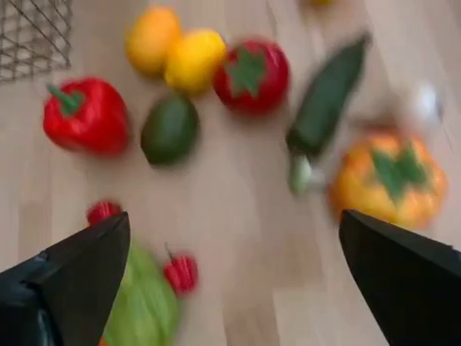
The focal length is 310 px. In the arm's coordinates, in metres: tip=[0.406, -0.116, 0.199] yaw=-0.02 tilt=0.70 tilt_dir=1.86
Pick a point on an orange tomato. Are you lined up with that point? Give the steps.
Orange tomato: pixel (391, 182)
Spot straight below the gripper: (268, 253)
Offset right in the picture ≈ 0.093 m
Offset up in the picture ≈ 0.045 m
Picture right, in the arm's axes = (cos(yaw), sin(yaw)) = (cos(-0.02), sin(-0.02)) = (1.000, -0.020)
Picture up, in the arm's axes = (-sin(yaw), cos(yaw)) = (0.020, 1.000)
Move = offset right × picture right + offset up × picture up = 0.093 × (1.000, -0.020) + 0.045 × (0.020, 1.000) = (0.094, 0.043) m
Target = tip + move = (0.406, -0.116) + (0.094, 0.043) = (0.500, -0.073) m
Distance to move = √(0.094² + 0.043²) = 0.103 m
Lined up (within 0.02 m)? 0.103 ≥ 0.02, so no
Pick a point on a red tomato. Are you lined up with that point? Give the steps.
Red tomato: pixel (253, 76)
Spot straight below the gripper: (268, 253)
Offset right in the picture ≈ 0.000 m
Offset up in the picture ≈ 0.144 m
Picture right, in the arm's axes = (cos(yaw), sin(yaw)) = (cos(-0.02), sin(-0.02)) = (1.000, -0.020)
Picture up, in the arm's axes = (-sin(yaw), cos(yaw)) = (0.020, 1.000)
Move = offset right × picture right + offset up × picture up = 0.000 × (1.000, -0.020) + 0.144 × (0.020, 1.000) = (0.003, 0.144) m
Target = tip + move = (0.406, -0.116) + (0.003, 0.144) = (0.409, 0.028) m
Distance to move = √(0.003² + 0.144²) = 0.144 m
Lined up (within 0.02 m)? 0.144 ≥ 0.02, so no
